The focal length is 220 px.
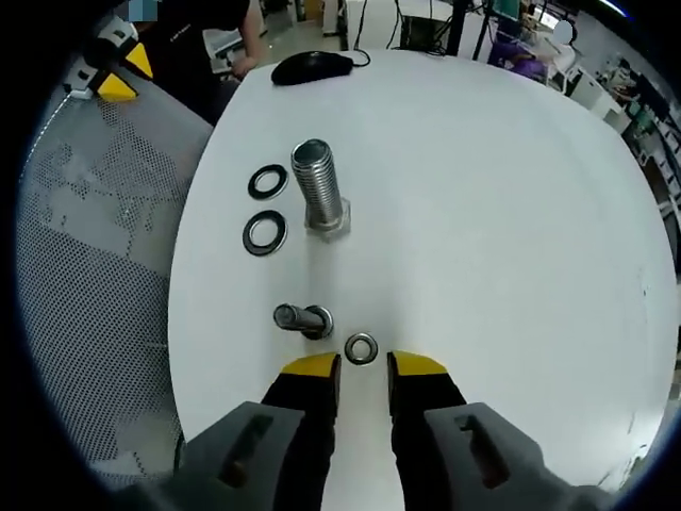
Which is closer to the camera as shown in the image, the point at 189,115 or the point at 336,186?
the point at 336,186

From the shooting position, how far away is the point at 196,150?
0.656 ft

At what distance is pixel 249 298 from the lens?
138 mm

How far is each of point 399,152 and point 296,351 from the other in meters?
0.167

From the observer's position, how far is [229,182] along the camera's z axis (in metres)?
0.173

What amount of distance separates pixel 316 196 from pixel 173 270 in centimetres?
14.8

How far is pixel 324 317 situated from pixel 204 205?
14.6cm

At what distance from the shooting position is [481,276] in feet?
0.439

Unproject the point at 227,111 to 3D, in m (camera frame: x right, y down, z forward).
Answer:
(-0.168, -0.194, 0.221)

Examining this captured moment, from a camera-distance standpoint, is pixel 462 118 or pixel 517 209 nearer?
pixel 517 209

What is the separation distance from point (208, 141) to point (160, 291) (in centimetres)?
18.1

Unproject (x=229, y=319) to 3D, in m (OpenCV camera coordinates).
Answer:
(-0.085, 0.044, 0.134)

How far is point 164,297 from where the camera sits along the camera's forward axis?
15.9 cm

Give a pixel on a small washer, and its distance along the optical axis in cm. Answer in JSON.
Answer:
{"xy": [361, 347], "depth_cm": 12.4}

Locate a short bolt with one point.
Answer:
(302,318)

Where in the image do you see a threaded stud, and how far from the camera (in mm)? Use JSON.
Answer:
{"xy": [316, 186], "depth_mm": 101}

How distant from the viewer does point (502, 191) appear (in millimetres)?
155

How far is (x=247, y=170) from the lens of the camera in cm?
17.5

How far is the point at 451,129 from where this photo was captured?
0.591ft

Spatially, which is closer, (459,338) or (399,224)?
(459,338)
